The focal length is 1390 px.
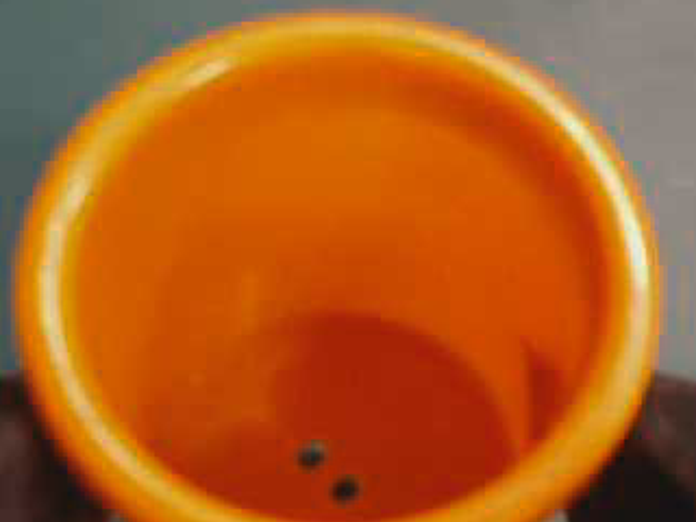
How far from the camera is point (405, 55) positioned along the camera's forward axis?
13.1 centimetres

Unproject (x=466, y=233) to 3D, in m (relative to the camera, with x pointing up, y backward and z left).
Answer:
(0.003, -0.147, -0.013)

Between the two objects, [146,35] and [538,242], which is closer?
[538,242]

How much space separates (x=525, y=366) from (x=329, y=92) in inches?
1.45

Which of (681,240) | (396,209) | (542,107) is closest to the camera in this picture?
(542,107)

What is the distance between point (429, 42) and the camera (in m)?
0.131

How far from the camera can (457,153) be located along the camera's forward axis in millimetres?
138

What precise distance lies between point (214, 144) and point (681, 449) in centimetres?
5.5

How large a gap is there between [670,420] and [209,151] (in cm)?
5.1

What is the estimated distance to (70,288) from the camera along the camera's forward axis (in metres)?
0.119

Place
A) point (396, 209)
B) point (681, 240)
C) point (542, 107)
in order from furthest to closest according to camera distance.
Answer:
point (681, 240)
point (396, 209)
point (542, 107)

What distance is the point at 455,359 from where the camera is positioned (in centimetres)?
16.0

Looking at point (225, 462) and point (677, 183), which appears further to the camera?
point (677, 183)

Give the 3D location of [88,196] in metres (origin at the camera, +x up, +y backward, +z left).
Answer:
(0.006, -0.122, 0.023)

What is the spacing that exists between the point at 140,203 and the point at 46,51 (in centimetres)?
9.2

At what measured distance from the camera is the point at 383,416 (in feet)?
0.543

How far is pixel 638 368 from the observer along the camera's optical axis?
11.5cm

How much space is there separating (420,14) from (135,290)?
9.7cm

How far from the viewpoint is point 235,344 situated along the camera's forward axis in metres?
0.161

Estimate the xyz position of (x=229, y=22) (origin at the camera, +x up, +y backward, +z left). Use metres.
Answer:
(0.037, -0.219, 0.019)

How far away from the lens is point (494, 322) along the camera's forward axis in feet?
0.502
